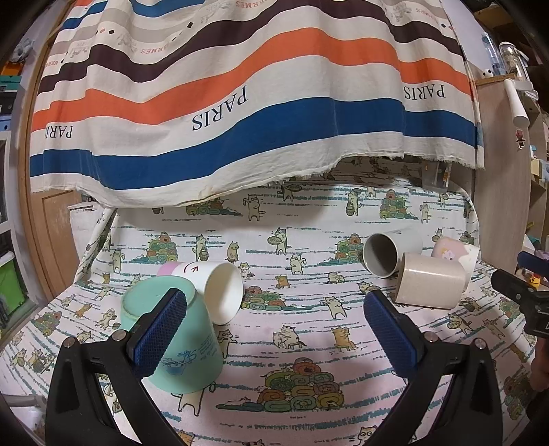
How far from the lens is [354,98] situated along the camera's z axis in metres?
0.315

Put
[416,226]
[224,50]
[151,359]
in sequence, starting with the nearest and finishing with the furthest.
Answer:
[151,359] → [224,50] → [416,226]

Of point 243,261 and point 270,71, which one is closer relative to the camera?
point 270,71

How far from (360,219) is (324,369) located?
309mm

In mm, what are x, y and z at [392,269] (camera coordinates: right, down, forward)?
(217, 73, 337)

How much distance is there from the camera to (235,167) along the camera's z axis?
29.0cm

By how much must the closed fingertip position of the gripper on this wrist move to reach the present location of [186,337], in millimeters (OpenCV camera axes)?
(-66, 48, 6)

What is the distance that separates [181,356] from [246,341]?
0.320 ft

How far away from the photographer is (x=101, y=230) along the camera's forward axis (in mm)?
336

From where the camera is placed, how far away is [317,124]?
27.1 cm

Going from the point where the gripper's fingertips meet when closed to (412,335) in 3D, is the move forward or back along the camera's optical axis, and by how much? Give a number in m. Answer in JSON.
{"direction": "back", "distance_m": 0.068}

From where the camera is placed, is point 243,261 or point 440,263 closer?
point 440,263

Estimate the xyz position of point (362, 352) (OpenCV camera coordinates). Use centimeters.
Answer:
(9.7, 13.5, 18.7)

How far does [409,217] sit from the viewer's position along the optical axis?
40.6 cm

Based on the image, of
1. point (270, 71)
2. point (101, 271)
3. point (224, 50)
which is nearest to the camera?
point (270, 71)

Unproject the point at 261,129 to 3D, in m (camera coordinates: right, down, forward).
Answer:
(-0.016, -0.138, 0.270)

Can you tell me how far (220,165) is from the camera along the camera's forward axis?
11.89 inches

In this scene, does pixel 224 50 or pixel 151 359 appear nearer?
pixel 151 359

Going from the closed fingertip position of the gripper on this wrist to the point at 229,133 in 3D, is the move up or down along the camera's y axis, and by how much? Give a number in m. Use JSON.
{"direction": "up", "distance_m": 0.183}

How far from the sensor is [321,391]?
14.7cm

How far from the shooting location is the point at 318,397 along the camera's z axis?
0.140 metres

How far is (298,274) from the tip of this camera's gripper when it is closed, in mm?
249

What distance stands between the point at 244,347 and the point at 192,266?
113 millimetres

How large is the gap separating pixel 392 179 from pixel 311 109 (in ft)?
1.110

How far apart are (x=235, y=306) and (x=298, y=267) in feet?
0.531

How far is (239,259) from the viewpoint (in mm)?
396

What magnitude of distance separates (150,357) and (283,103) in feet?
1.013
